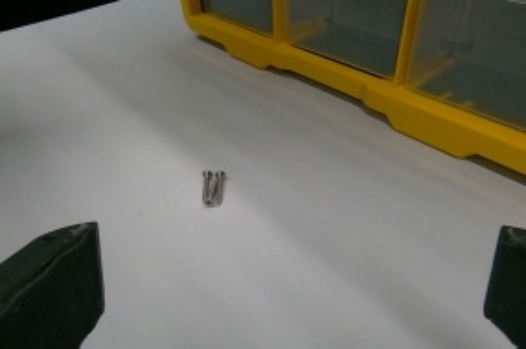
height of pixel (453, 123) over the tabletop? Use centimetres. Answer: 2.1
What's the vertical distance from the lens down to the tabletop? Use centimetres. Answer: 16.0
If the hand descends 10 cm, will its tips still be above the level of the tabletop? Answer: No
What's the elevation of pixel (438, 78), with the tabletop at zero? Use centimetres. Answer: 3.8
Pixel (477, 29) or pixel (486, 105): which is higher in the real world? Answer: pixel (477, 29)
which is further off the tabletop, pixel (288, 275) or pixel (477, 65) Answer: pixel (477, 65)
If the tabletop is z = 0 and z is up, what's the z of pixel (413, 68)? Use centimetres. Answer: 3.8
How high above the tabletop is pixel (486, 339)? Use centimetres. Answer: 0.0
